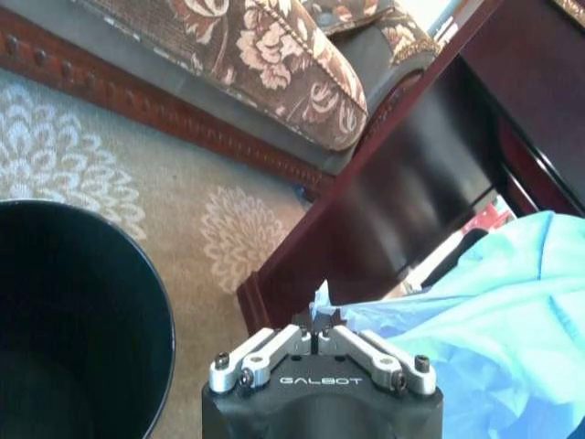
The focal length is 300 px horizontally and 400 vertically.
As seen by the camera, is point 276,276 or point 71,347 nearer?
point 71,347

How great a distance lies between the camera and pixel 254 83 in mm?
729

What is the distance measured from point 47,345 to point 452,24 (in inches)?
96.02

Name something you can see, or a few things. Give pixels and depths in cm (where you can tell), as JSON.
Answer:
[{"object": "garbage bag", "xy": [494, 330]}, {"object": "bin", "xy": [169, 339], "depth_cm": 33.8}]

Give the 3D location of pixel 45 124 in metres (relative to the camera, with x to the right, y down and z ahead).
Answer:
(-0.538, -0.155, 0.631)

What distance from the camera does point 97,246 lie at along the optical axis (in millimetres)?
360

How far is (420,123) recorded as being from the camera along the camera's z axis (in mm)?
636

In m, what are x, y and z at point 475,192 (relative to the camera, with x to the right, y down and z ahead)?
(0.732, -0.091, 1.217)

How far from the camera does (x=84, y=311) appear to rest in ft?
1.33

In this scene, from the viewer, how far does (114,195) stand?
0.67 metres

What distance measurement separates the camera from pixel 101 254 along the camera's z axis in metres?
0.37

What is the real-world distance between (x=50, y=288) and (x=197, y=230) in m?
0.44

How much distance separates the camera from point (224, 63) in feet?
2.15

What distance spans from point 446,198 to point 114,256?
102.5cm

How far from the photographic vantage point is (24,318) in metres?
0.38

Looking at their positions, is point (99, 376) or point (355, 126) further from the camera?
point (355, 126)

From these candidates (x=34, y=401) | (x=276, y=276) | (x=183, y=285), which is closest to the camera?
(x=34, y=401)

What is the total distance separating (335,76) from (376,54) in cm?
34.6
